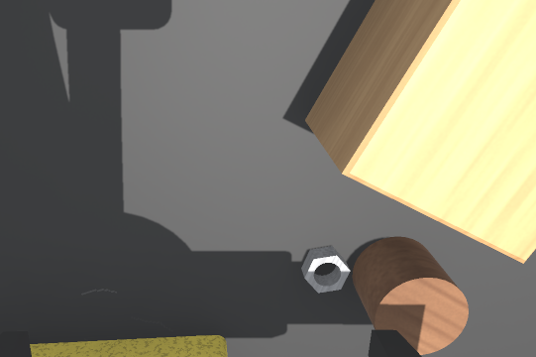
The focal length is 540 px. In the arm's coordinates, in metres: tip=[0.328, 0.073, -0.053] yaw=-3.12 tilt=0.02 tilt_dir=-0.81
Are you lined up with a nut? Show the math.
Nut: pixel (330, 279)
Where the gripper would land: (200, 280)
Gap right in the image: about 0.043 m
Gap up in the image: about 0.003 m
Image right, in the arm's axes = (cos(yaw), sin(yaw)) = (cos(-3.12), sin(-3.12)) = (-1.000, -0.022)
Image up, in the arm's axes = (-sin(yaw), cos(yaw)) = (0.022, -1.000)
Move = gap right * image right + gap up * image up = 0.043 * (-1.000, -0.022) + 0.003 * (0.022, -1.000) = (-0.043, -0.004) m
Goal = tip + move = (0.328, 0.073) + (-0.043, -0.004) = (0.285, 0.069) m
Length of the move = sqrt((-0.043)^2 + (-0.004)^2) = 0.043 m
Lined up (within 0.02 m)? 0.043 >= 0.02, so no
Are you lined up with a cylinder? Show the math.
Cylinder: pixel (409, 294)
Where the gripper would land: (200, 280)
Gap right in the image: about 0.060 m
Gap up in the image: about 0.012 m, ignoring height (the point only appears below the landing spot because of the viewpoint)
Image right, in the arm's axes = (cos(yaw), sin(yaw)) = (cos(-3.12), sin(-3.12)) = (-1.000, -0.022)
Image up, in the arm's axes = (-sin(yaw), cos(yaw)) = (0.022, -1.000)
Move = gap right * image right + gap up * image up = 0.060 * (-1.000, -0.022) + 0.012 * (0.022, -1.000) = (-0.060, -0.013) m
Goal = tip + move = (0.328, 0.073) + (-0.060, -0.013) = (0.268, 0.060) m
Length of the move = sqrt((-0.060)^2 + (-0.013)^2) = 0.061 m
Lined up (within 0.02 m)? 0.061 >= 0.02, so no
